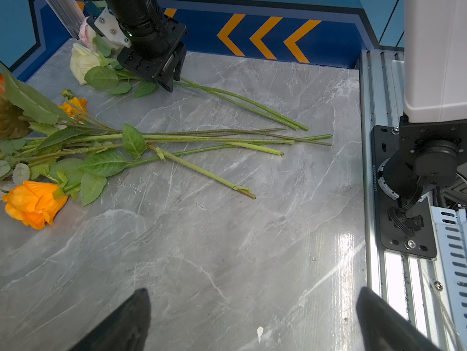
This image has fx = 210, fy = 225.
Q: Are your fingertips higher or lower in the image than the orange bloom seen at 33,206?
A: lower
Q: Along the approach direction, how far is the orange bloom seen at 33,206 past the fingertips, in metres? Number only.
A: 0.182
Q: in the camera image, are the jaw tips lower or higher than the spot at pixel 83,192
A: lower
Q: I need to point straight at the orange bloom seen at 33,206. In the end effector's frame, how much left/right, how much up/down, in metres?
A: 0.294 left, 0.073 down
